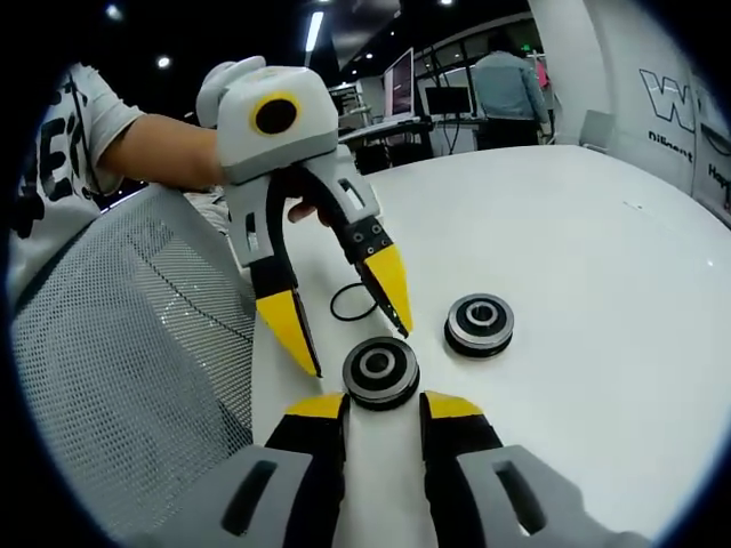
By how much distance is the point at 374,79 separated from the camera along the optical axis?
11.507 ft

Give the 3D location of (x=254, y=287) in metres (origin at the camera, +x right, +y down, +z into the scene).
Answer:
(-0.065, 0.003, 0.119)

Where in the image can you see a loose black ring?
(354, 304)

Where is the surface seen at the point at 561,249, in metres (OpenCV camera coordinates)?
(0.183, -0.031, 0.186)

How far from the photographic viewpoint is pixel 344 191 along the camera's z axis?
14.1cm

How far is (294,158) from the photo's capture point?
13.6cm

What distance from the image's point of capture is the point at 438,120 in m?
2.011

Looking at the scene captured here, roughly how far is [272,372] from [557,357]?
192 millimetres

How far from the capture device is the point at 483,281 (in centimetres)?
18.1

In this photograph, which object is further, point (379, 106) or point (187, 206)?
point (379, 106)

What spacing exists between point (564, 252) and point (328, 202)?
0.715 feet

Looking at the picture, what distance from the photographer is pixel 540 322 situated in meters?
0.135

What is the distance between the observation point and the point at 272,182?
0.141 metres

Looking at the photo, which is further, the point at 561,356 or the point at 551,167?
the point at 551,167

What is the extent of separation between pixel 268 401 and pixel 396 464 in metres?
0.093

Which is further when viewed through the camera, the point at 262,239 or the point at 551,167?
the point at 551,167

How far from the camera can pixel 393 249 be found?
0.134 meters

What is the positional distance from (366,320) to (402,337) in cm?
3.4
